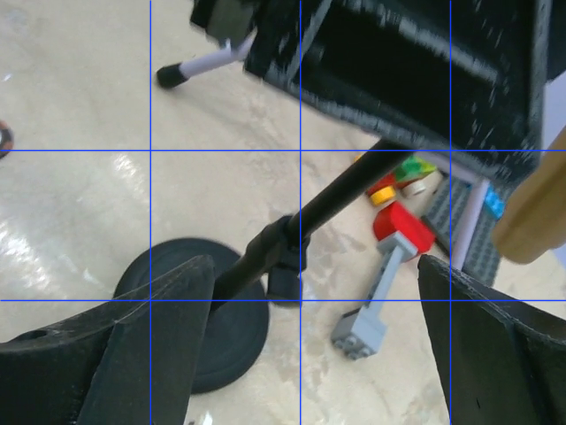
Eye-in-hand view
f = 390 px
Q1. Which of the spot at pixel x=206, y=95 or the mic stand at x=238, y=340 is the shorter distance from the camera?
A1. the mic stand at x=238, y=340

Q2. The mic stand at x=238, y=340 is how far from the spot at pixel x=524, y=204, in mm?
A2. around 211 millimeters

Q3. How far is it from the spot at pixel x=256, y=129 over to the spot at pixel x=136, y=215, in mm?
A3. around 162 millimeters

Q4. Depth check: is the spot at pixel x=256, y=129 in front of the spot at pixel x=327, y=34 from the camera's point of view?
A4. no

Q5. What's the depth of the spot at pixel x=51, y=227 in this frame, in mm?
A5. around 277 millimeters

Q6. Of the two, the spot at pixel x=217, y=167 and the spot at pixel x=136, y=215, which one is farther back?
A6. the spot at pixel x=217, y=167

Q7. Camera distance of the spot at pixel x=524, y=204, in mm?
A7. around 160 millimeters

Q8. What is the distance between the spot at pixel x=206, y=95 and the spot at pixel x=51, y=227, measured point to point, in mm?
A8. around 197 millimeters

